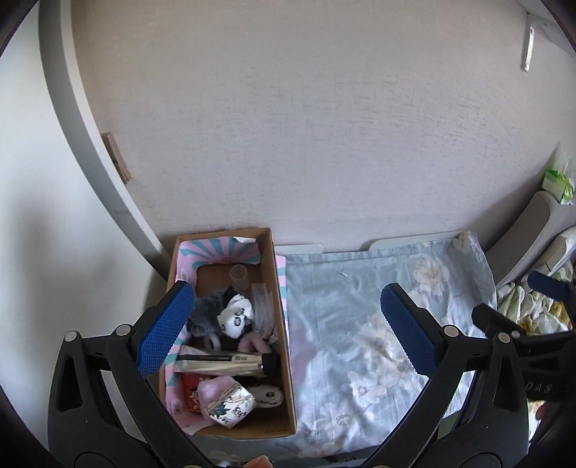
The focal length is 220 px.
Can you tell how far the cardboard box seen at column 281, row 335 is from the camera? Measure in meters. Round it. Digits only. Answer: 0.28
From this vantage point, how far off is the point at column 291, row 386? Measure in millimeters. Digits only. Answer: 241
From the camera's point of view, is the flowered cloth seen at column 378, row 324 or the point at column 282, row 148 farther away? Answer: flowered cloth seen at column 378, row 324
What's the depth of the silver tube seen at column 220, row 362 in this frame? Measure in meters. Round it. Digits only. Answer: 0.26
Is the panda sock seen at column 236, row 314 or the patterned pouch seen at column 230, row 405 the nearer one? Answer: patterned pouch
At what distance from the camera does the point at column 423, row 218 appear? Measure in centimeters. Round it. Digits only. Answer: 39
